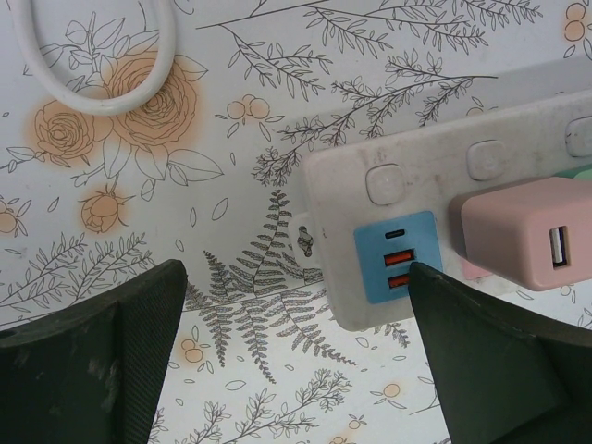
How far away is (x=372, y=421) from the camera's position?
0.196 m

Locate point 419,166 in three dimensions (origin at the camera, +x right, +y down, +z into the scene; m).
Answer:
(0.050, -0.022, 0.143)

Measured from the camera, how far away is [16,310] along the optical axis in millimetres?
176

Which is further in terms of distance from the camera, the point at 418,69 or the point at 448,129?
the point at 418,69

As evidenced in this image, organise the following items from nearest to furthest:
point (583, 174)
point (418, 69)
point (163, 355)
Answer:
point (163, 355)
point (583, 174)
point (418, 69)

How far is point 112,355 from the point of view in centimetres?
9.1

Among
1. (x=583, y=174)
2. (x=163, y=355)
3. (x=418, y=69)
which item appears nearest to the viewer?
(x=163, y=355)

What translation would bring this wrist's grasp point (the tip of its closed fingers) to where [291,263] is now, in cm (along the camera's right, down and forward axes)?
(-0.2, 0.1, 3.0)

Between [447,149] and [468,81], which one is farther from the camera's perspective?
[468,81]

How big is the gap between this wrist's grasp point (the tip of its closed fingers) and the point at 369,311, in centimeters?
3.7

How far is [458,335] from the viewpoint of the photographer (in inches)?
4.05

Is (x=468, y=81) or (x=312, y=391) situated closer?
(x=468, y=81)

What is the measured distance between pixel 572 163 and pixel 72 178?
21.7 centimetres

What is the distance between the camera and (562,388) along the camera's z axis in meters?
0.063

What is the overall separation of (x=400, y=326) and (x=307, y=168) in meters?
0.101

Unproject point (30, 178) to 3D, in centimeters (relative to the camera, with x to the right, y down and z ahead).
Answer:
(-12.1, -2.0, 16.6)

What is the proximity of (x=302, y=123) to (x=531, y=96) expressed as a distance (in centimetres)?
11.1

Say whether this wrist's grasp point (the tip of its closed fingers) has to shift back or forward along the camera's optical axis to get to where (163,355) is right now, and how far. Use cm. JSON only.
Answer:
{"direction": "back", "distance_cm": 2.5}

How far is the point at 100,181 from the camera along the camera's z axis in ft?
0.550

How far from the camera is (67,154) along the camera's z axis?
0.541 feet

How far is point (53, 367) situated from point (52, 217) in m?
0.125

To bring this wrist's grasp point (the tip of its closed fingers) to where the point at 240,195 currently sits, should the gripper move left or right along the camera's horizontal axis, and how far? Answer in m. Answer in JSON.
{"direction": "left", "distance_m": 0.026}

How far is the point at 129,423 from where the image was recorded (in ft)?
0.327

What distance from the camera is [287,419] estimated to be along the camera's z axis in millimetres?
194

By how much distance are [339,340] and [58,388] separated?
13.9cm

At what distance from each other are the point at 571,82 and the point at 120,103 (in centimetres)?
20.8

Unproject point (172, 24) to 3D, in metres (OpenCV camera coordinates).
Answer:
(-0.052, -0.086, 0.156)
